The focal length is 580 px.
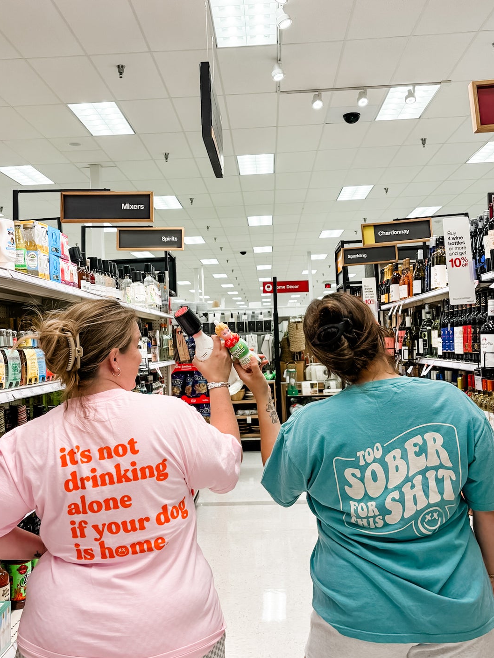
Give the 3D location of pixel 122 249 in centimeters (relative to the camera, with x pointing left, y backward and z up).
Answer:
(162, -755, 104)

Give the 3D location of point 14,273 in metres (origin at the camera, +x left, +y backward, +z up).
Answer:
(0.92, -2.28, 0.22)

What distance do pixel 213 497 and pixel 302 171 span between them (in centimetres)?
551

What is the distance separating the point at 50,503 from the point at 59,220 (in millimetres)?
3509

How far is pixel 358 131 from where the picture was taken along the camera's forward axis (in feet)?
26.2

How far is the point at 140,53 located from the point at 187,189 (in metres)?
4.51

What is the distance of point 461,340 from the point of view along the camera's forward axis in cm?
356

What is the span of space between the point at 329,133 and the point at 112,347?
7.19 metres

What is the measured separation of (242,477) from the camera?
7.70 metres

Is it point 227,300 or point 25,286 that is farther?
point 227,300

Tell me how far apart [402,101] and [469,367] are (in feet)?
16.2

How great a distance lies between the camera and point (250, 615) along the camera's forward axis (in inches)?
146

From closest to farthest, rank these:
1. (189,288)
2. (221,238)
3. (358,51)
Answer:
(358,51), (221,238), (189,288)

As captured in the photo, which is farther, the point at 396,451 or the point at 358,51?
the point at 358,51

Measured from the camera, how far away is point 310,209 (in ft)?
39.8

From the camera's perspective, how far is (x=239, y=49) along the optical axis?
19.0 ft

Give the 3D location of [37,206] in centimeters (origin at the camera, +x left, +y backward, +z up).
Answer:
(405, -1112, 236)

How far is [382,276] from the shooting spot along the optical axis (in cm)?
802

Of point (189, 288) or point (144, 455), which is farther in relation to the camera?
point (189, 288)

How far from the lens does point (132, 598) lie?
1.37m

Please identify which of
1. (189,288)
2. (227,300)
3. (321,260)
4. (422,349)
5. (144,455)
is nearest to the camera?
(144,455)

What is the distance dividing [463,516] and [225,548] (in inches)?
144

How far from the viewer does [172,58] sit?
592 cm
